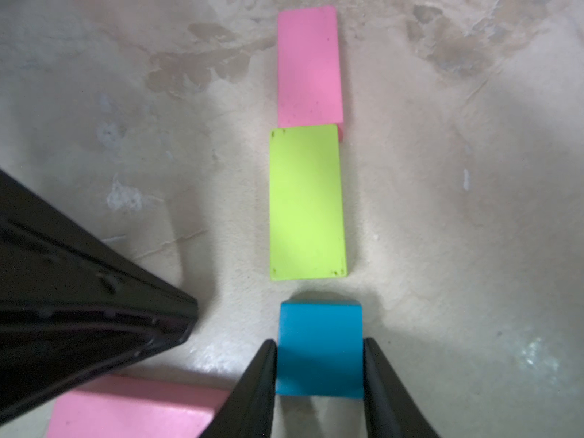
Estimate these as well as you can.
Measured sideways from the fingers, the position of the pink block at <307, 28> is 0.7 cm to the left.
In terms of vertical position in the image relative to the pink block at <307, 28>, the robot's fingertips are further down.
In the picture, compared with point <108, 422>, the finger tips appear higher.
